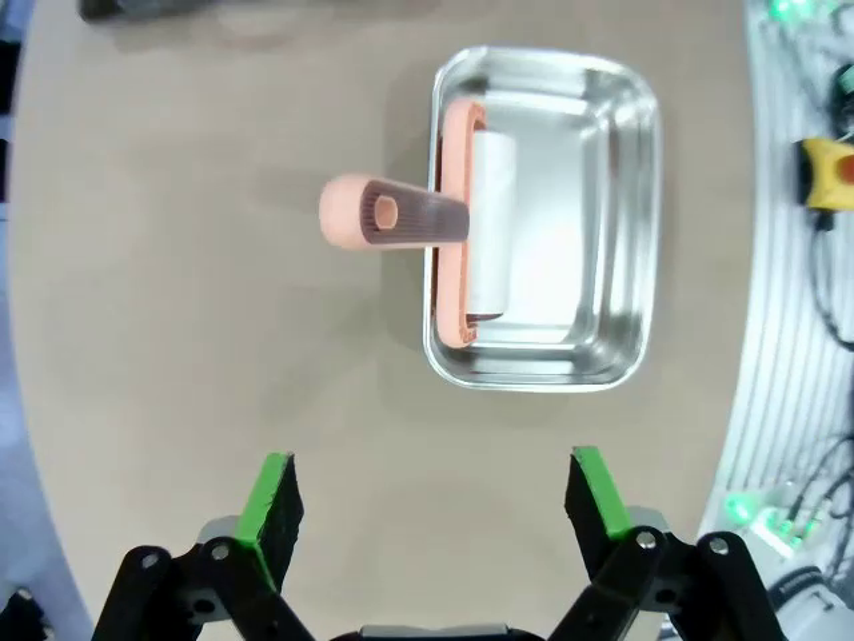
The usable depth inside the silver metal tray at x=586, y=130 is 0.058 m.
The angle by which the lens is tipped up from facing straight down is 10°.
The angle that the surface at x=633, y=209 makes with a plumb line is 3°.
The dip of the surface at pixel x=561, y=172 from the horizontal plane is 0°.
